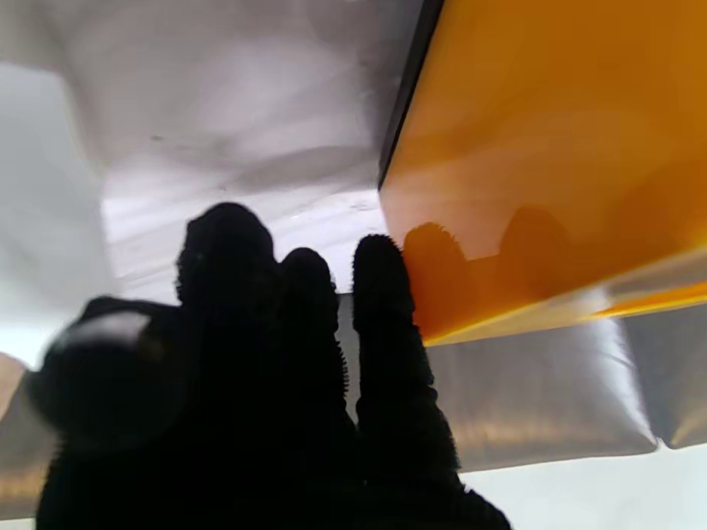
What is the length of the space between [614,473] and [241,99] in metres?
0.485

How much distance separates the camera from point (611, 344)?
0.469 metres

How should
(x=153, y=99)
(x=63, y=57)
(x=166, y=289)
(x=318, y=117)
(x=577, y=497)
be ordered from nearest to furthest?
(x=63, y=57), (x=153, y=99), (x=318, y=117), (x=166, y=289), (x=577, y=497)

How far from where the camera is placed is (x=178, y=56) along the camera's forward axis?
0.339 feet

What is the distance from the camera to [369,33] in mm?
110

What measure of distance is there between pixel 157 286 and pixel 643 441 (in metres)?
0.483

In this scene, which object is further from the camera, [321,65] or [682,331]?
[682,331]

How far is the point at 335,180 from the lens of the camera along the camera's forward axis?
7.34 inches

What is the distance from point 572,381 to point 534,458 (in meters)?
0.089

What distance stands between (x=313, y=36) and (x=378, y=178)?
88 mm

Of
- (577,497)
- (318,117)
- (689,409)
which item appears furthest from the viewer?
(689,409)

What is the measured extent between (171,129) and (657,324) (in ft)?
1.760

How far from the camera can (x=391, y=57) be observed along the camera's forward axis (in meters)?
0.120

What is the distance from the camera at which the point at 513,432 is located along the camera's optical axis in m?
0.420

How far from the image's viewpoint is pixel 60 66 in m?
0.098

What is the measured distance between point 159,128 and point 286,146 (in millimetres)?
46

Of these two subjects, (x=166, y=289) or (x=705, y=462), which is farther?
(x=705, y=462)

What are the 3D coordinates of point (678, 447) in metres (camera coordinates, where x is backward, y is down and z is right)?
(-0.446, 0.181, 0.320)

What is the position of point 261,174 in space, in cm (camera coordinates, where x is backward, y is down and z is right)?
(-17.0, -3.8, -3.9)

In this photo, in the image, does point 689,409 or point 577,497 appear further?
point 689,409

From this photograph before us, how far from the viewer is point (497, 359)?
1.446 feet

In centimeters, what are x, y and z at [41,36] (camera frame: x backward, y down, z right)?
(-8.9, -5.4, -7.4)

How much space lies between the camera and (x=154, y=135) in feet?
0.435
